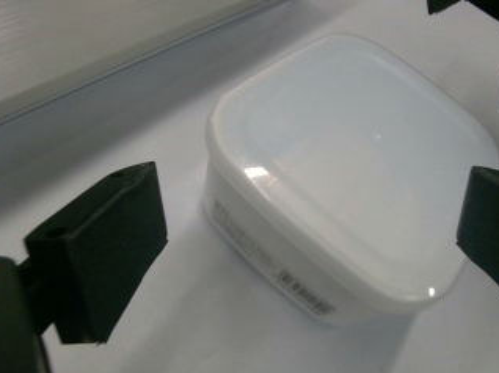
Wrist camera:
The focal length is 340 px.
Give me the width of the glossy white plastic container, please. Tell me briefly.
About 113 mm.
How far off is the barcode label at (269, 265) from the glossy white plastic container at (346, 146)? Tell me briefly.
That's roughly 63 mm.
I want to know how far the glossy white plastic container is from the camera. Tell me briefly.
Depth: 145 mm.
